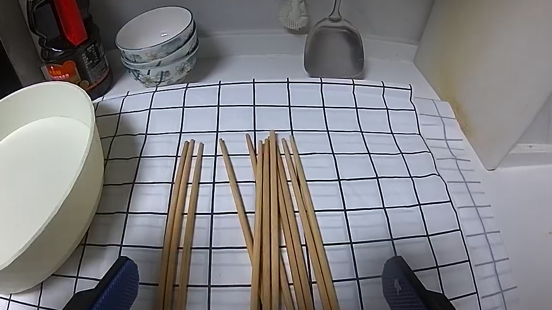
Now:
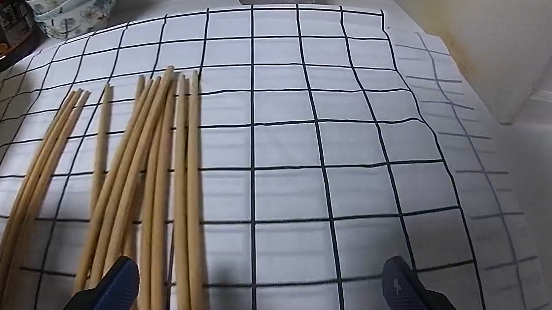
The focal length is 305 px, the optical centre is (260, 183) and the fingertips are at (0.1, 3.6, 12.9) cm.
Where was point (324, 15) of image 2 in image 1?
[371, 90]
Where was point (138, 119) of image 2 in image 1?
[263, 173]
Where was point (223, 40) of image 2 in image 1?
[303, 108]
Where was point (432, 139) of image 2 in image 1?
[444, 186]
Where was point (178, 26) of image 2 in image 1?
[266, 92]
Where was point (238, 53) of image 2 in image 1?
[315, 120]
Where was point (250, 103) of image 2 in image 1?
[334, 164]
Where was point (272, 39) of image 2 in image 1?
[337, 109]
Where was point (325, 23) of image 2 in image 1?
[373, 97]
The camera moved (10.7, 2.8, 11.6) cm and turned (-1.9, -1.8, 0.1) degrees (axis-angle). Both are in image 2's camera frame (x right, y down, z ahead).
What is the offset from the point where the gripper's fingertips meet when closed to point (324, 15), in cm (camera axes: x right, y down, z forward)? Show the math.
Same point in image 1: (371, 90)
Lens distortion: too large to triangulate
Depth ≈ 27.8 cm
Right of the camera ≈ 6.7 cm
Down from the camera ≈ -17.5 cm
Offset = (right, down, depth) - fingertips = (6.7, -17.5, 27.8) - (0.1, 3.6, 12.9) = (6.6, -21.1, 14.9) cm
Between the fingers? no
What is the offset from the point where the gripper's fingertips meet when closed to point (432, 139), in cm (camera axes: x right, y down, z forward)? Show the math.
Same point in image 1: (444, 186)
Lens distortion: too large to triangulate
Depth ≈ 20.7 cm
Right of the camera ≈ 13.4 cm
Down from the camera ≈ -3.4 cm
Offset = (right, down, depth) - fingertips = (13.4, -3.4, 20.7) - (0.1, 3.6, 12.9) = (13.3, -7.0, 7.8) cm
Between the fingers? no
